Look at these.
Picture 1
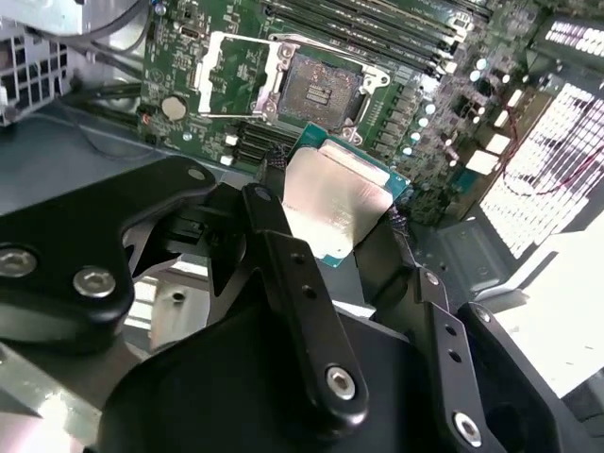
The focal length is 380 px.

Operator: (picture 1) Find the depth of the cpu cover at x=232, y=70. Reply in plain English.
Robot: About 305 millimeters from the camera.
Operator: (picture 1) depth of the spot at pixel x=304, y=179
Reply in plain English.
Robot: Looks like 141 millimeters.
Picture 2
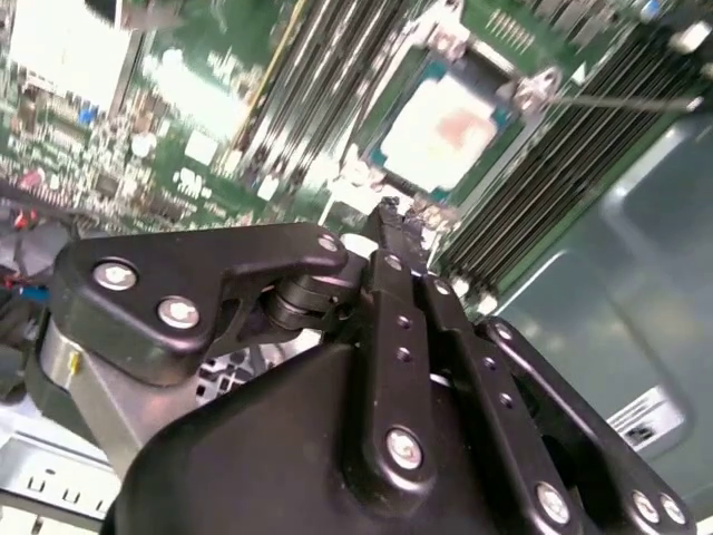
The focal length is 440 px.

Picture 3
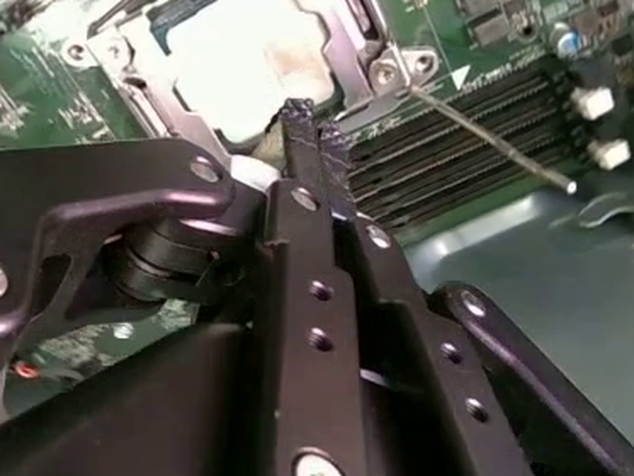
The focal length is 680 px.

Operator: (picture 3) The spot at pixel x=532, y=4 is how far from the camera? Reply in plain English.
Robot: 207 millimeters, roughly.
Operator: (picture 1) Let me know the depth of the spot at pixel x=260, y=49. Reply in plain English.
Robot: Close to 296 millimeters.
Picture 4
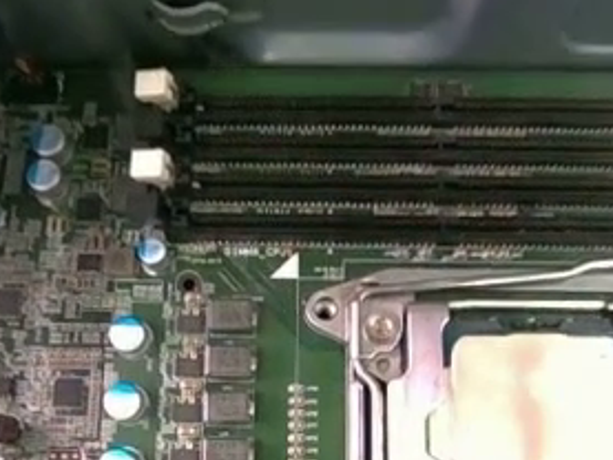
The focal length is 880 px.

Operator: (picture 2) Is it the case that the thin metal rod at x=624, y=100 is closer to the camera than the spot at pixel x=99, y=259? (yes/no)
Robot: No.
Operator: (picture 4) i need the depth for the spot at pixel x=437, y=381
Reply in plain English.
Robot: Roughly 194 millimeters from the viewpoint.
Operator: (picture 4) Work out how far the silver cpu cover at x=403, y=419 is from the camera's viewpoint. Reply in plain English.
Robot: 193 millimeters, roughly.
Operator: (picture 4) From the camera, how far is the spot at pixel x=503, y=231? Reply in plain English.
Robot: 209 millimeters, roughly.
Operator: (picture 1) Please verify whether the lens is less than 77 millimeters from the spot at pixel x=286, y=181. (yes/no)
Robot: No.
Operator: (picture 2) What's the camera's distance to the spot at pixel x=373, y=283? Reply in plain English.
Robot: 105 millimeters from the camera.
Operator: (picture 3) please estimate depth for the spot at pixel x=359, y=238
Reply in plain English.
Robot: Around 120 millimeters.
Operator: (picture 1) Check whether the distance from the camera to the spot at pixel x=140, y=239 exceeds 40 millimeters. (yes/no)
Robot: Yes.
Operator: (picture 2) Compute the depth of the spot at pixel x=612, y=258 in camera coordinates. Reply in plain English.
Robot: Close to 205 millimeters.
